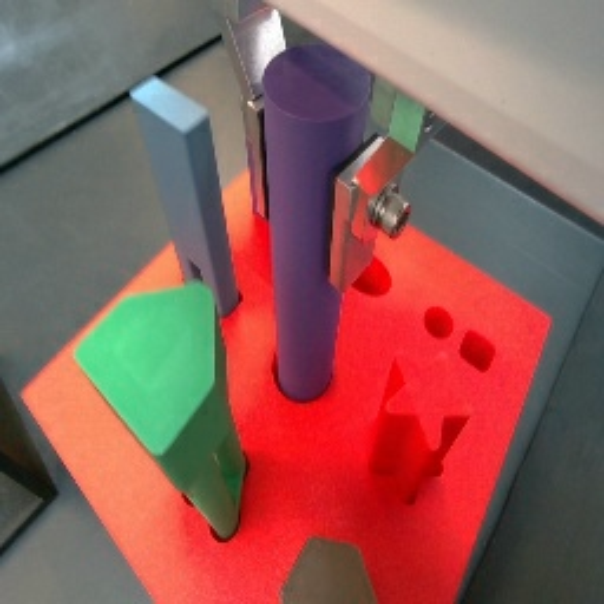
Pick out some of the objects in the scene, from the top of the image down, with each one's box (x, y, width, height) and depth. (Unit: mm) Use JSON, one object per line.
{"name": "blue rectangular block", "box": [130, 78, 108, 238], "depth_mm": 157}
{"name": "green block", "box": [389, 92, 36, 61], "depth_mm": 101}
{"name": "red board with holes", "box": [24, 175, 526, 429], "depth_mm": 231}
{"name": "green block", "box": [76, 281, 169, 257], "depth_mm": 103}
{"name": "red star block", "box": [370, 352, 100, 151], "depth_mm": 147}

